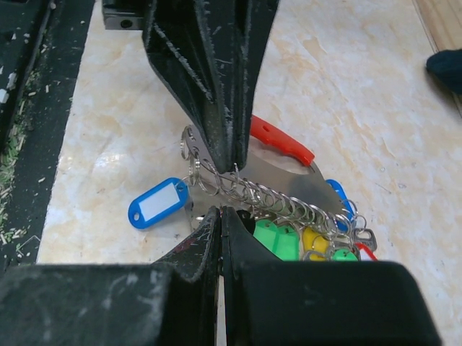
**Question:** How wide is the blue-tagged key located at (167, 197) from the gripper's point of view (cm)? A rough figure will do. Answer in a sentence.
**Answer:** A gripper closing on the blue-tagged key located at (167, 197) needs an opening of about 2cm.

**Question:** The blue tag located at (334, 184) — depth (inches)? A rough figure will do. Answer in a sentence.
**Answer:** From where the picture was taken, the blue tag located at (334, 184) is about 10in away.

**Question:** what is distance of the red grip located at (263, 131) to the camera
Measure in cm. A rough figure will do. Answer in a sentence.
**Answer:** The red grip located at (263, 131) lies at roughly 25cm from the camera.

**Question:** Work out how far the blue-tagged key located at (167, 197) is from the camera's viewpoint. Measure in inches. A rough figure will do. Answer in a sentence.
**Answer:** The blue-tagged key located at (167, 197) lies at roughly 7in from the camera.

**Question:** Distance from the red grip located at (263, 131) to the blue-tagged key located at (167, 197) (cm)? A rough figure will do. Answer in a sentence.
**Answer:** Measured in 3D, the distance from the blue-tagged key located at (167, 197) to the red grip located at (263, 131) is 11cm.

